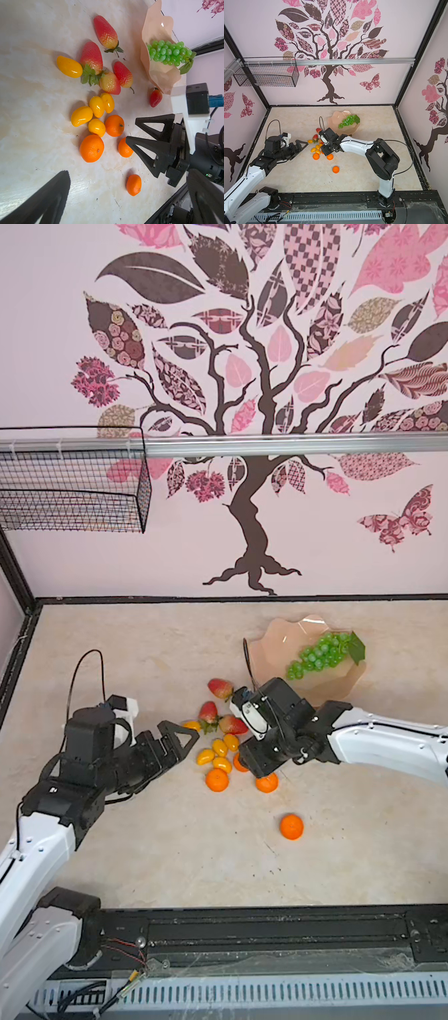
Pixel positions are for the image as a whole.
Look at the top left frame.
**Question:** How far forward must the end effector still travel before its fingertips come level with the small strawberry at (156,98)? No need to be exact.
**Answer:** 12 in

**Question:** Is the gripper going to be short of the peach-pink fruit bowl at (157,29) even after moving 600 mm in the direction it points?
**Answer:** no

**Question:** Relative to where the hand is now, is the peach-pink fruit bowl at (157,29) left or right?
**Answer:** right

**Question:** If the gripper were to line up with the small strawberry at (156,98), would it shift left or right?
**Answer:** right

